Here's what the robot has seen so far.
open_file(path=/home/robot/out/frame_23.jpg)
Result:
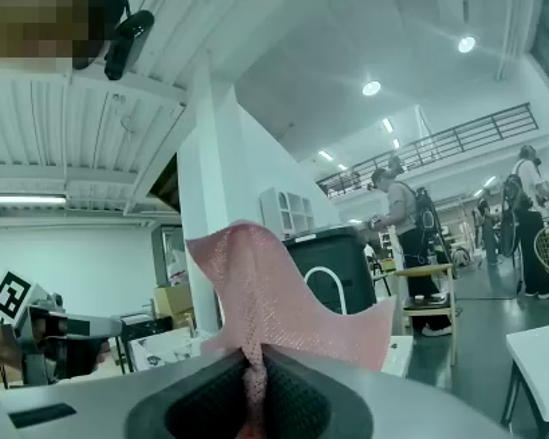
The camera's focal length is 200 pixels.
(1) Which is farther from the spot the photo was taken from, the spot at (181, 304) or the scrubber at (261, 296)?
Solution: the spot at (181, 304)
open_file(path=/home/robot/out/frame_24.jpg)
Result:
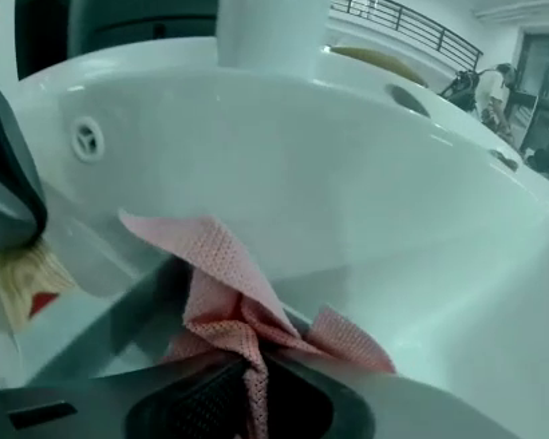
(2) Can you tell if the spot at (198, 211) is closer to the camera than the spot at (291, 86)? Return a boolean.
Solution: false
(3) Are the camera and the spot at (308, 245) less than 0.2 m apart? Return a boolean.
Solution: true
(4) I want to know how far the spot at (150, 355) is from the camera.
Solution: 0.09 m
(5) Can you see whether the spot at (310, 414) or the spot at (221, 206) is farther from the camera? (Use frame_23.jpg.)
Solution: the spot at (221, 206)
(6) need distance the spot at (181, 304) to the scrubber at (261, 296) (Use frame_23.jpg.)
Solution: 2.10 m
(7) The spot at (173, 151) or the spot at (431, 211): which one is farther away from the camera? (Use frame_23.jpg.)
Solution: the spot at (173, 151)
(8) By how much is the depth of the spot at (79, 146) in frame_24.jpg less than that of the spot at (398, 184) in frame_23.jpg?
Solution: 1.65 m
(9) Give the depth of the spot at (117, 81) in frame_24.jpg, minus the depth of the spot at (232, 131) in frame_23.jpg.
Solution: -1.27 m
